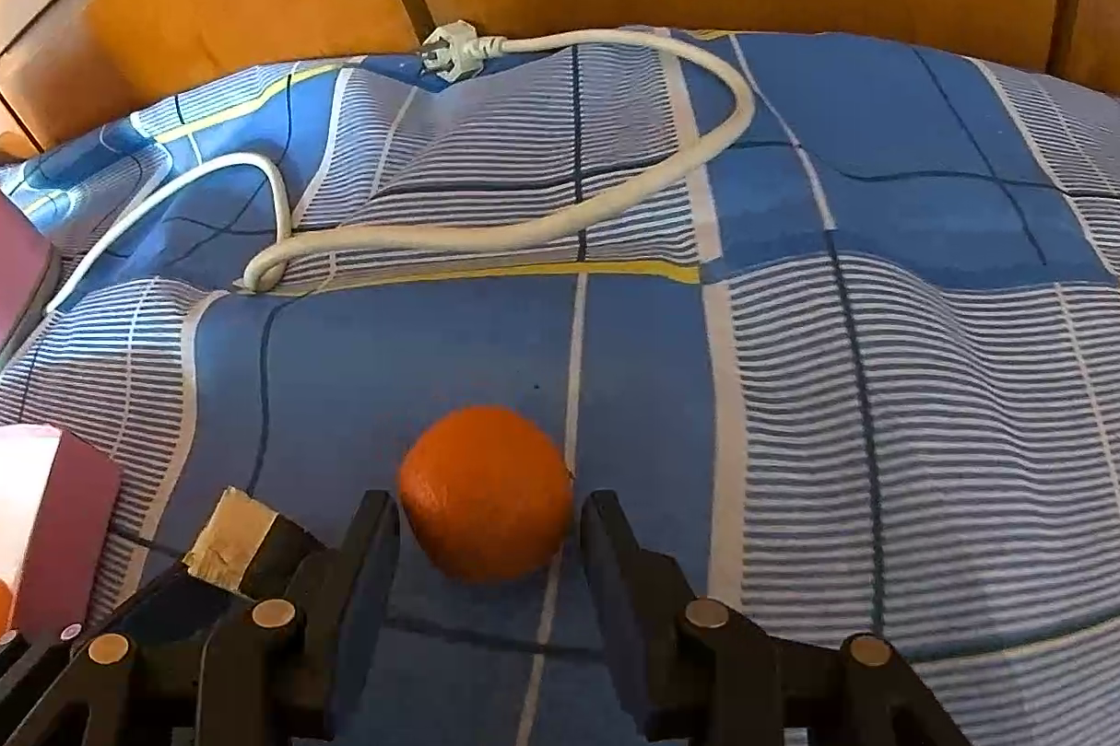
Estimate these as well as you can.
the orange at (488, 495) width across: 3.5 cm
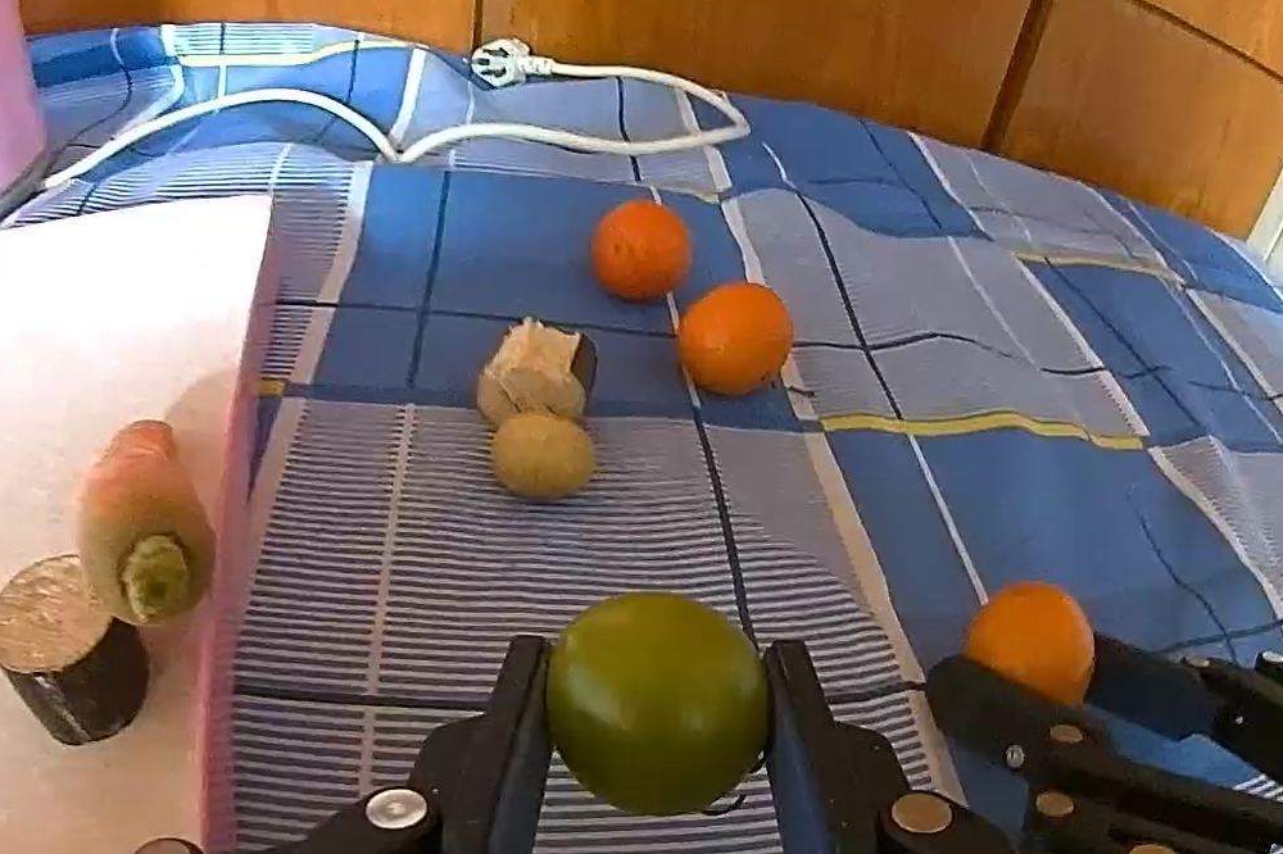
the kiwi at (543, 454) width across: 2.8 cm
